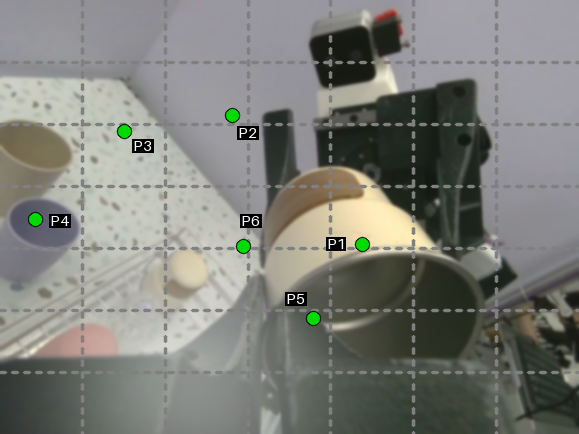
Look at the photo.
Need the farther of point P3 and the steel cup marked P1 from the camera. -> point P3
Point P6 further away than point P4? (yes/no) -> yes
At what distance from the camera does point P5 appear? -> ~9.3 cm
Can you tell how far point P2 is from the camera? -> ~89.8 cm
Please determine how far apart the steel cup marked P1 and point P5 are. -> ~2.6 cm
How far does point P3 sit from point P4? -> ~39.9 cm
